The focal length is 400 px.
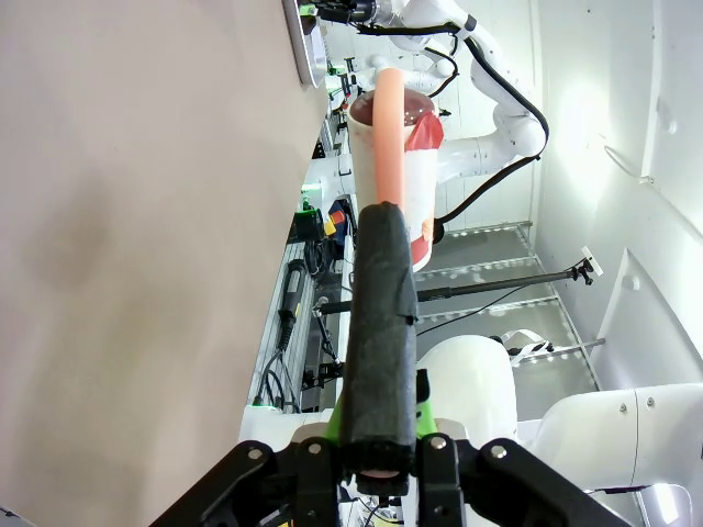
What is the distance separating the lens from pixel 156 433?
0.635ft

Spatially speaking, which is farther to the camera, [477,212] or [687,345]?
[477,212]

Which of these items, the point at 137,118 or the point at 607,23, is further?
the point at 607,23

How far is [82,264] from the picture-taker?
0.523 ft

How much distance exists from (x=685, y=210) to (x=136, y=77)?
2.52 meters

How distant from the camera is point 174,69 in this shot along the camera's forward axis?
255mm

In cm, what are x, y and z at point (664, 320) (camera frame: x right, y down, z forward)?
(203.4, 32.8, 201.5)

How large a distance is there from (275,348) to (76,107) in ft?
2.31

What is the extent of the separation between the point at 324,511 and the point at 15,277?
14.3 centimetres

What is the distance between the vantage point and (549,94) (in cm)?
321.6

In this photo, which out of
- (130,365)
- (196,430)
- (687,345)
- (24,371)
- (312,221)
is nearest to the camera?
(24,371)

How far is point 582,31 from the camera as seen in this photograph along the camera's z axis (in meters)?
2.29

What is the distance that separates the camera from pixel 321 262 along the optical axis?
4.179 feet

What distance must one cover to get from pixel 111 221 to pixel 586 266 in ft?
2.78

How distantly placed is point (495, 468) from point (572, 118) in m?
3.62

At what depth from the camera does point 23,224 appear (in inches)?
4.84

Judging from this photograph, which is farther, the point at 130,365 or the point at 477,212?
the point at 477,212

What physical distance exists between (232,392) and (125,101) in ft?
0.74

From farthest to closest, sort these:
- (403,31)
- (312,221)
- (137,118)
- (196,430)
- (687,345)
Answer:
1. (687,345)
2. (312,221)
3. (403,31)
4. (196,430)
5. (137,118)

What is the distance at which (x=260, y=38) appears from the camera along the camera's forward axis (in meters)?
0.48

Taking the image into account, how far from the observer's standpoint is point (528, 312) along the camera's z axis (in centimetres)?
348.8

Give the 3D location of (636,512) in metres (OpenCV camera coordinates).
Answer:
(1.945, 1.657, 1.837)

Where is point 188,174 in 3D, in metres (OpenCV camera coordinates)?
(-0.122, -0.071, 0.274)
